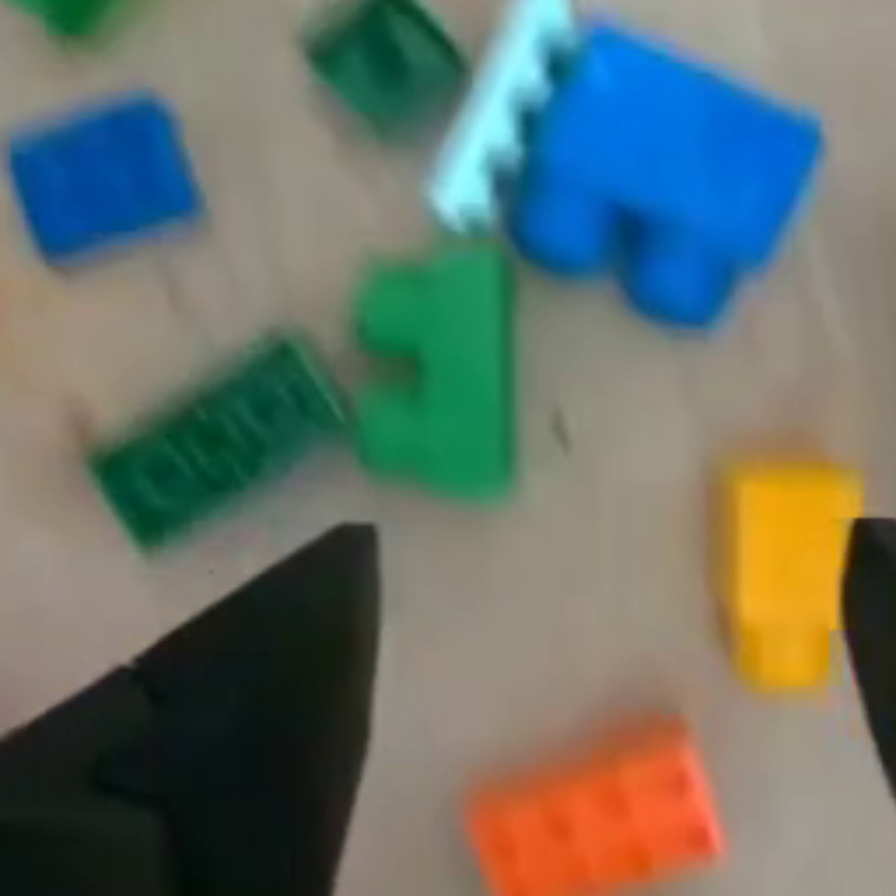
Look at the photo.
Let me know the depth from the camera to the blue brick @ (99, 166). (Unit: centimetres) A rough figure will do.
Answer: 29 centimetres.
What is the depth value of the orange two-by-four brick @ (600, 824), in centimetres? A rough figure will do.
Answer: 29 centimetres.
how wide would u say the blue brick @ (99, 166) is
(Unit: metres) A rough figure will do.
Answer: 0.04 metres.
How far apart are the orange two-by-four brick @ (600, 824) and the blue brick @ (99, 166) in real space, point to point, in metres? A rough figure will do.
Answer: 0.21 metres.
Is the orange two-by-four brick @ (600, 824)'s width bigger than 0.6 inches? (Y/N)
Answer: Y.
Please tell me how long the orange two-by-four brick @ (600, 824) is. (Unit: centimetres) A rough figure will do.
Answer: 6 centimetres.
